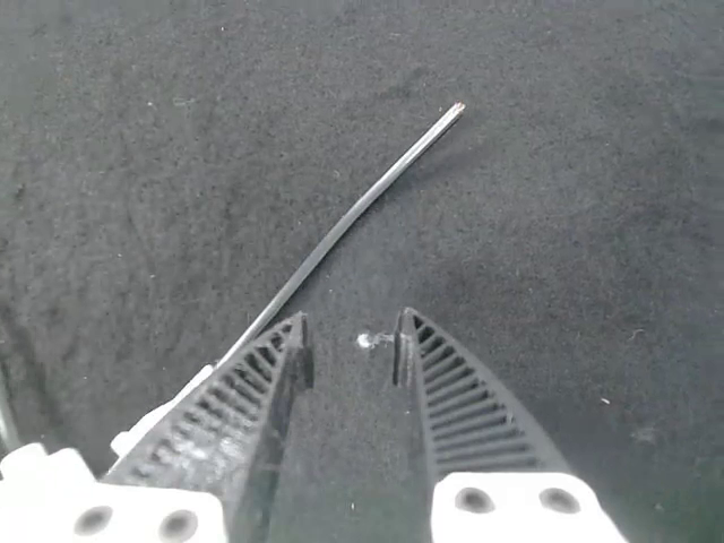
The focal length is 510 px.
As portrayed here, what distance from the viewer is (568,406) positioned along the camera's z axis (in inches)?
6.33

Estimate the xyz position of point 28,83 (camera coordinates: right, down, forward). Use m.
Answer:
(-0.153, -0.085, 0.241)

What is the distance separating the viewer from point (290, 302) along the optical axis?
0.612 feet

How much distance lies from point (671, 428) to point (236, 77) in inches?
8.11

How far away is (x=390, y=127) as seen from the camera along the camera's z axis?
20.2 centimetres

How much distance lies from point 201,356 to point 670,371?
155 millimetres

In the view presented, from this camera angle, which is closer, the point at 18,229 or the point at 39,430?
the point at 39,430

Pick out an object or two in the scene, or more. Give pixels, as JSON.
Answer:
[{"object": "cable", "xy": [347, 218]}]

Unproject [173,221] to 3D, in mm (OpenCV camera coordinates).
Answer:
(-73, -17, 205)

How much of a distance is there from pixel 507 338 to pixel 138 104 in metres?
0.182

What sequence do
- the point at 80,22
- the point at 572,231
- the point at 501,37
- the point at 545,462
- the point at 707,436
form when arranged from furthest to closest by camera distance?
the point at 80,22
the point at 501,37
the point at 572,231
the point at 707,436
the point at 545,462

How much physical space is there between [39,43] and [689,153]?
11.26 inches

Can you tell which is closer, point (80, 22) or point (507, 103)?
point (507, 103)

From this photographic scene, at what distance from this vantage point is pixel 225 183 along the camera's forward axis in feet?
0.677

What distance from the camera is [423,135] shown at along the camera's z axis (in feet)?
0.652

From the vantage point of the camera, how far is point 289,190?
201 mm

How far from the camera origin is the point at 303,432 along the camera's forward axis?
0.564ft

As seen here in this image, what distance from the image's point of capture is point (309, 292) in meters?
0.187
